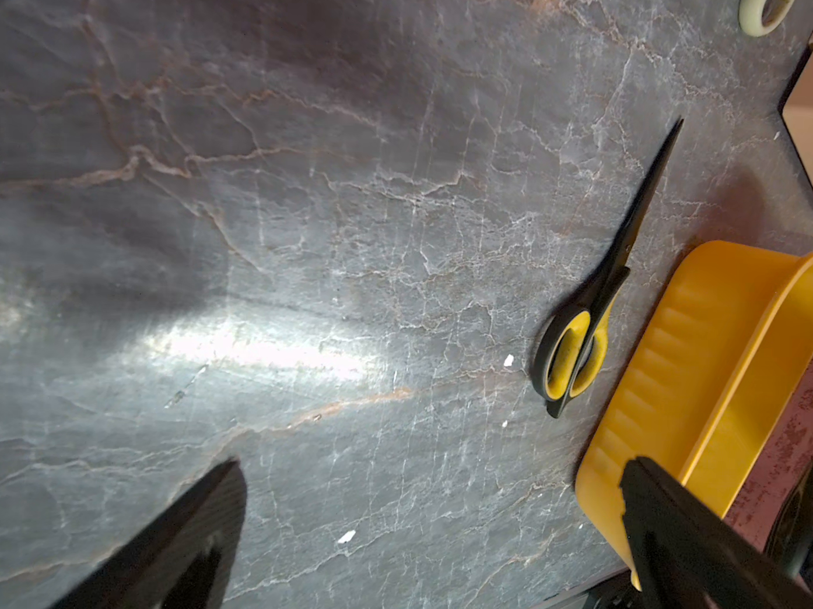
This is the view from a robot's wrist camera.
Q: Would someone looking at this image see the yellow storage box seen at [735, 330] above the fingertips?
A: Yes.
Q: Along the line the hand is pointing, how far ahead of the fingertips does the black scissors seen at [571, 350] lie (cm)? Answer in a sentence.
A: Moving straight along its axis, the tool tip reaches the level of the black scissors seen at [571, 350] after 12.0 centimetres.
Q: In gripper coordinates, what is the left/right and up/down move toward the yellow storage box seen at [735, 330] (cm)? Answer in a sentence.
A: It's 18.3 centimetres right and 5.7 centimetres down in the gripper's frame.
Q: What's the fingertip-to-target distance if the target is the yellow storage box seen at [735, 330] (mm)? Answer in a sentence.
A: Measured from the fingertips, the yellow storage box seen at [735, 330] is 232 millimetres away.
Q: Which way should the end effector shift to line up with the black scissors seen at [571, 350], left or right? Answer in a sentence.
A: To bring the tool in line with the black scissors seen at [571, 350], nudge it right.
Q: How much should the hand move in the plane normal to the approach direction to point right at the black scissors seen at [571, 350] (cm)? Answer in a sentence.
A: It's 8.1 centimetres right and 6.1 centimetres down in the gripper's frame.
